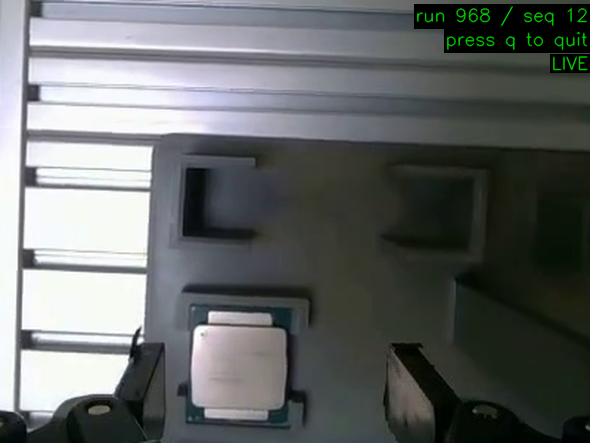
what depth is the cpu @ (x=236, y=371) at 26.3 cm
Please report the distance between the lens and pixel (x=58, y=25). 26.0 cm
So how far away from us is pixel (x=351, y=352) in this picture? 28.2 cm
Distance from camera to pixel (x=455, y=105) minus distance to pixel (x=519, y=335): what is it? 6.3 cm
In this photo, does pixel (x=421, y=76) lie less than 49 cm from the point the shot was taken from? yes
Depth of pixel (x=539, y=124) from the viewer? 28.6 cm
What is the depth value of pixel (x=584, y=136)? 28.8 cm
